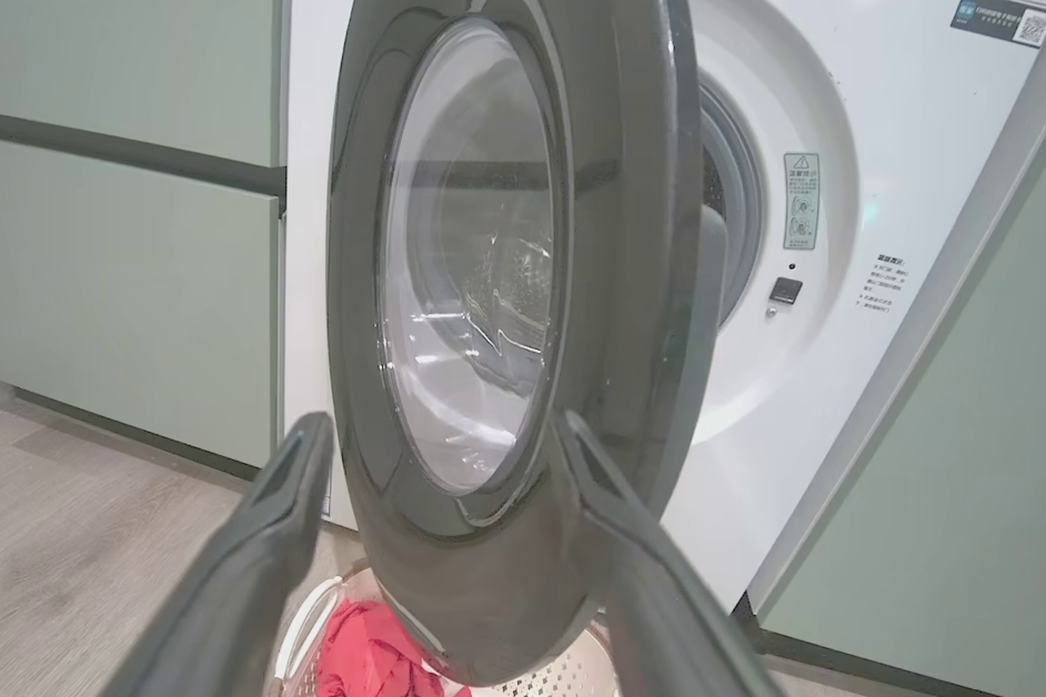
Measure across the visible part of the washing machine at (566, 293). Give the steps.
True size ≈ 61.5 cm
Edges: (284, 293), (916, 293)
Apparent size = 916 - 284 = 632 px
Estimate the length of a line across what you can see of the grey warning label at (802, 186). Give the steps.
True size ≈ 8.1 cm
Edges: (802, 153), (802, 249)
Apparent size = 249 - 153 = 96 px
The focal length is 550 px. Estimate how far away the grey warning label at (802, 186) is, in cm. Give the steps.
Depth = focal length × true size / apparent size = 550 × 8.1 / 96 = 46.4 cm
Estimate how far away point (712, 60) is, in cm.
43.9
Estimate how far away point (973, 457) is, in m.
0.50
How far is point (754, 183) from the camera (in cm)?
46.8
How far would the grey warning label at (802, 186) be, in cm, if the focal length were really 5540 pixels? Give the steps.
Depth = focal length × true size / apparent size = 5540 × 8.1 / 96 = 467.4 cm
